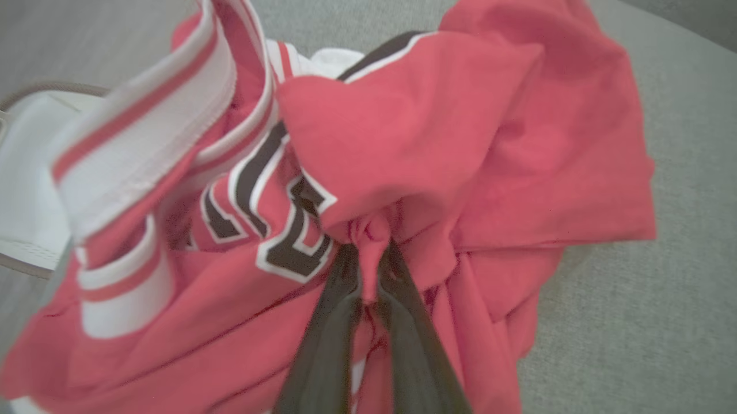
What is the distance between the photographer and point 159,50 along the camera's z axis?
548 mm

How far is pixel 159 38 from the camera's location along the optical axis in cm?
55.1

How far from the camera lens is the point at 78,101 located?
36.9 cm

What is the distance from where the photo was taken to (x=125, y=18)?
1.816 feet
